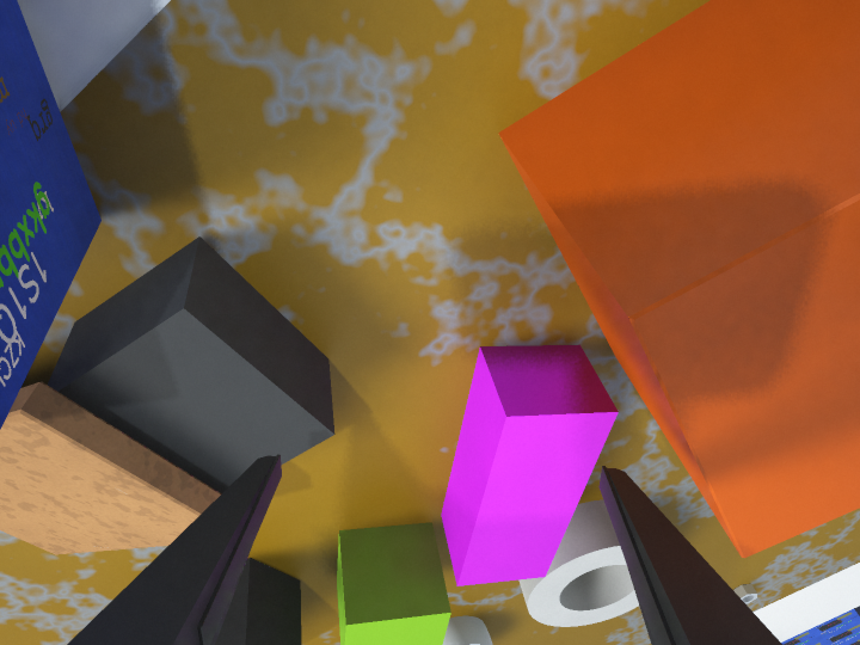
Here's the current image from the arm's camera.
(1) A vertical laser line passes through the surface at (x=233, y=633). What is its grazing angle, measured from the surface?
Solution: 0°
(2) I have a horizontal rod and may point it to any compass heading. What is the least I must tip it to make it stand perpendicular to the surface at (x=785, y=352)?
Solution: 90°
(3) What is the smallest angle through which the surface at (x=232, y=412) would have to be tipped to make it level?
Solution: 0°
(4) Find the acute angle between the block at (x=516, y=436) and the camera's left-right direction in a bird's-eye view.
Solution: 82°
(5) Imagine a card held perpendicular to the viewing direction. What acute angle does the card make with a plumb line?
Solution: 50°
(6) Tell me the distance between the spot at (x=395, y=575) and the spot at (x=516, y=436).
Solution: 7.8 centimetres
